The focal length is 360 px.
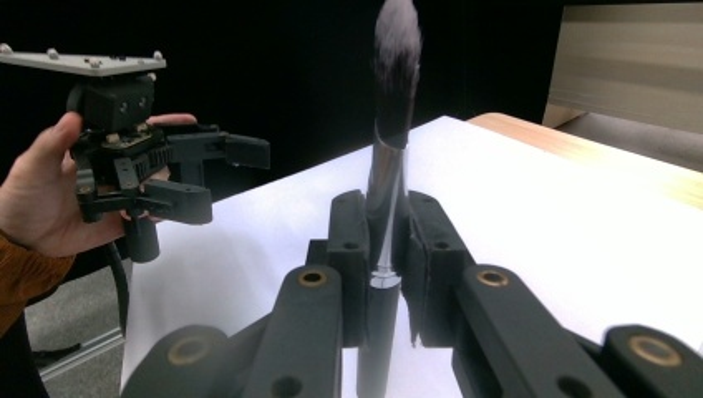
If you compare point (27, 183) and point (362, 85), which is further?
point (362, 85)

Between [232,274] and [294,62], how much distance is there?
2.105 feet

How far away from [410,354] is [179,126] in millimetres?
271

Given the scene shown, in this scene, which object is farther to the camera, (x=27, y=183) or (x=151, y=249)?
(x=151, y=249)

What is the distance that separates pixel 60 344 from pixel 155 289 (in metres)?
1.319

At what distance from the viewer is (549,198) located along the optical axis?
37.4cm

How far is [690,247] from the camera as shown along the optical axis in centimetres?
28.8

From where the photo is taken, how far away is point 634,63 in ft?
4.132

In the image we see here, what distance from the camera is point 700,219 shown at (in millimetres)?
311

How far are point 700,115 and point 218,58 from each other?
58.00 inches

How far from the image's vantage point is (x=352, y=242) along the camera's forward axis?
0.252 ft

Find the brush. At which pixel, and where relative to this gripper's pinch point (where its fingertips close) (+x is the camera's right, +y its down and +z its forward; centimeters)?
[390, 150], offset (0.0, -1.7, -3.3)

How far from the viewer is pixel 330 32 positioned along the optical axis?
869mm

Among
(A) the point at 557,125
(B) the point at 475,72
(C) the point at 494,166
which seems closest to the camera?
(C) the point at 494,166

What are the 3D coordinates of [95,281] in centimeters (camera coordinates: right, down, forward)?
(-111.4, 36.1, 155.9)

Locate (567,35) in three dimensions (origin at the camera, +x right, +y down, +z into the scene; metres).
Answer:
(0.859, -0.644, 1.415)

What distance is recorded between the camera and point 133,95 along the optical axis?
0.256 metres

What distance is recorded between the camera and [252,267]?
0.368 m
